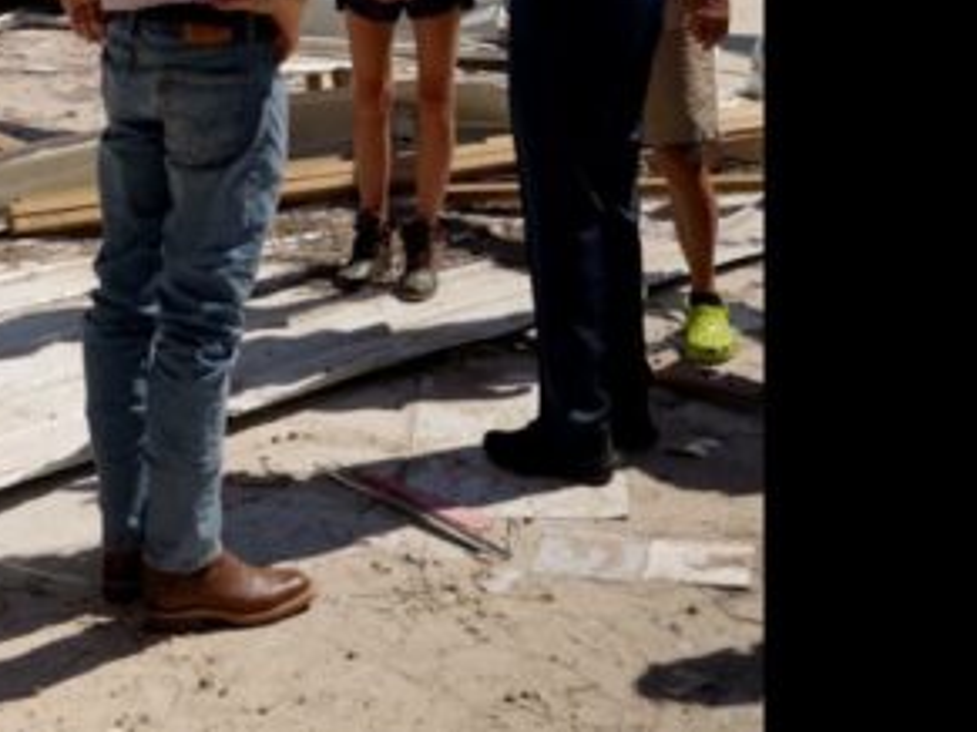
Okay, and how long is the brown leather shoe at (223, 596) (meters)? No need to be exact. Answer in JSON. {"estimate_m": 0.3}
